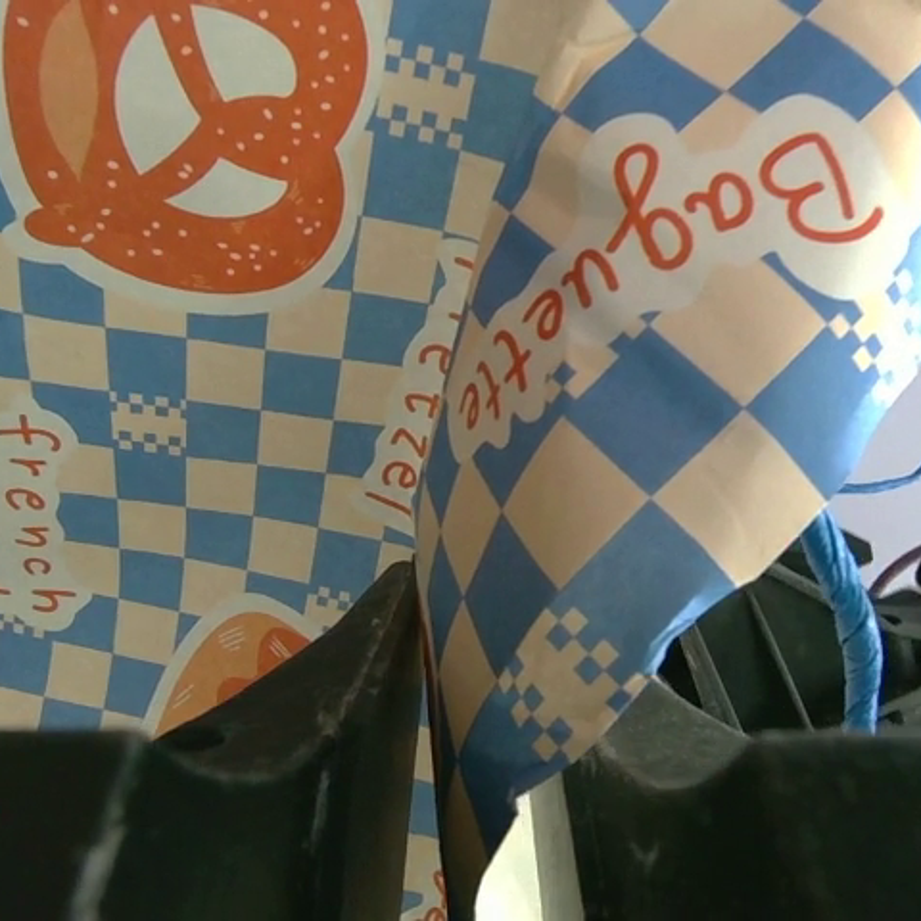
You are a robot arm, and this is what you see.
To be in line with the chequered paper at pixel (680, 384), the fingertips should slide 2 cm to the right.
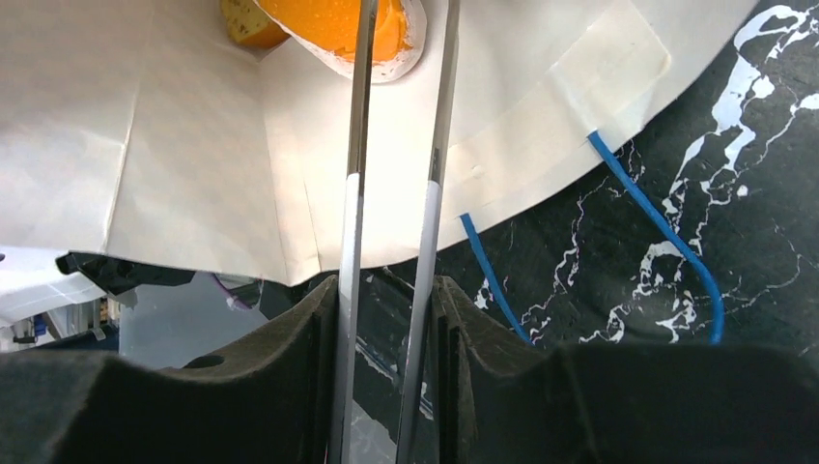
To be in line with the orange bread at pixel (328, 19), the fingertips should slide 4 cm to the left.
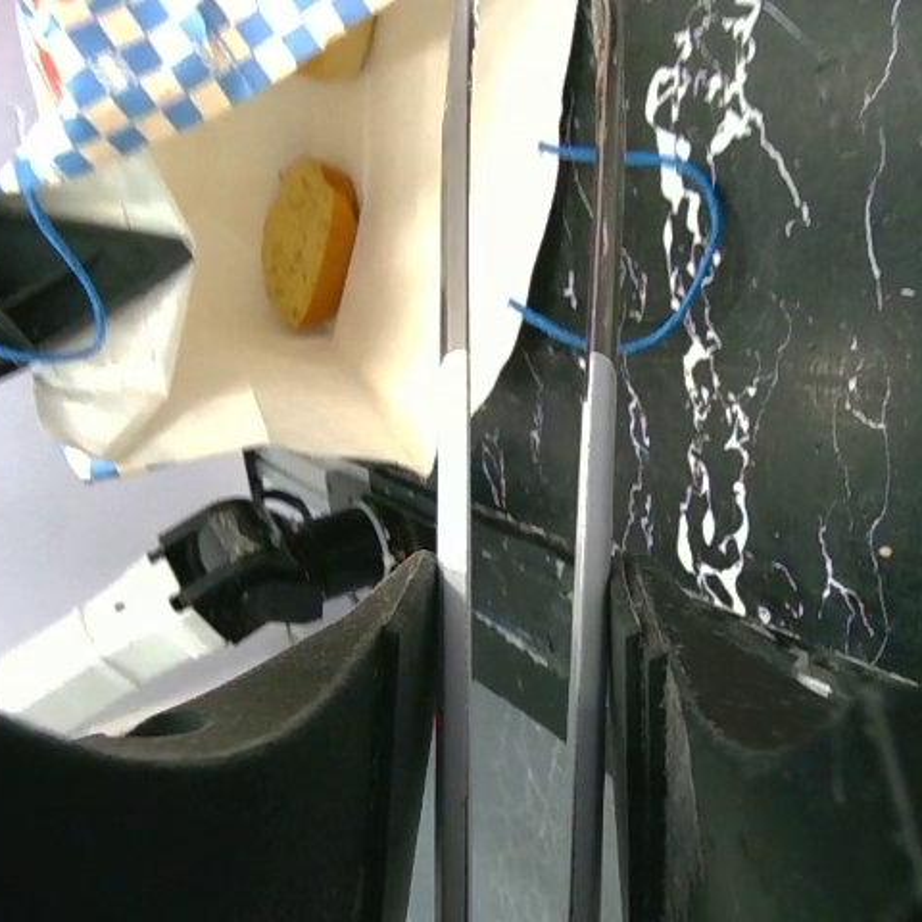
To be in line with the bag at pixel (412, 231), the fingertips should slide 7 cm to the left.
